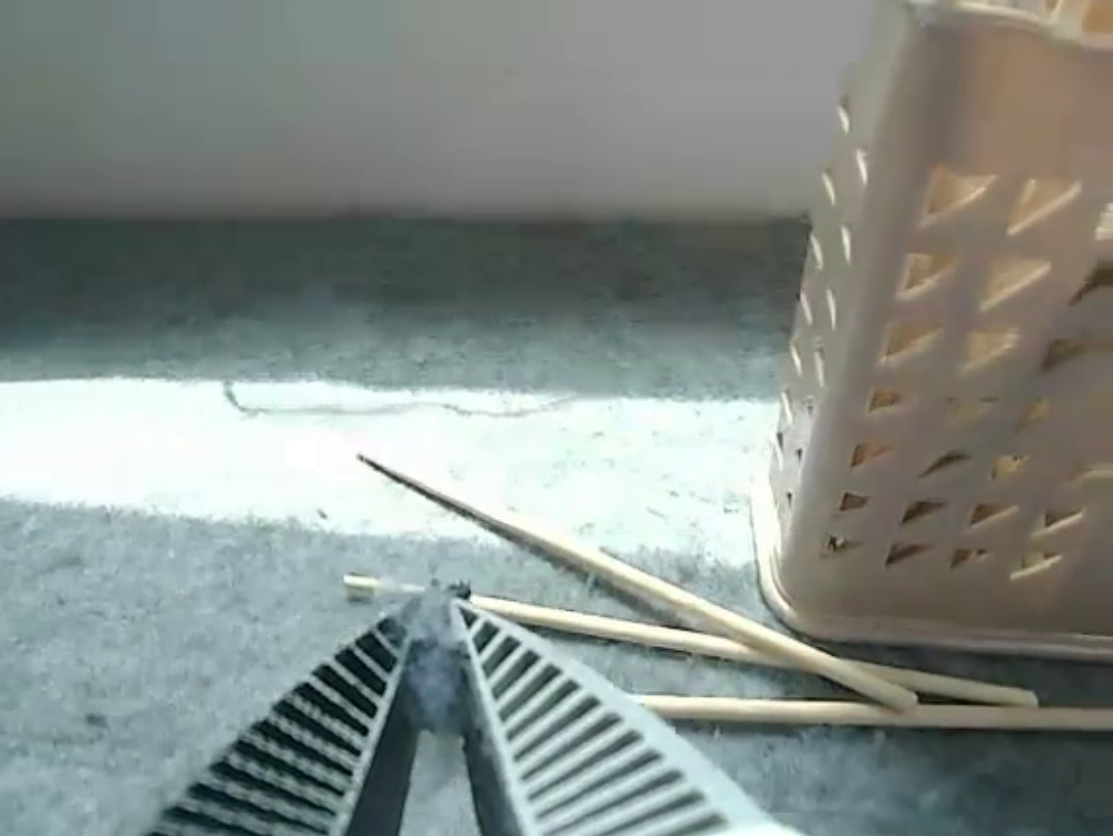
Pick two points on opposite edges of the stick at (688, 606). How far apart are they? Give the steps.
Real span: about 18.8 cm
Endpoints: (360, 460), (911, 706)
Apparent span = sqrt((911 - 360)^2 + (706 - 460)^2) = 603 px
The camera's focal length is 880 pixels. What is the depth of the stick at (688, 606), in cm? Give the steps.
Depth = focal length * real span / apparent span = 880 * 18.8 / 603 = 27.4 cm
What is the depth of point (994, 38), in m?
0.143
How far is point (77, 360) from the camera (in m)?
0.377
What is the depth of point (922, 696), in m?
0.230
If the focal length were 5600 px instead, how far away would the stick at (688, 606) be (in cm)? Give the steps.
Depth = focal length * real span / apparent span = 5600 * 18.8 / 603 = 174.6 cm
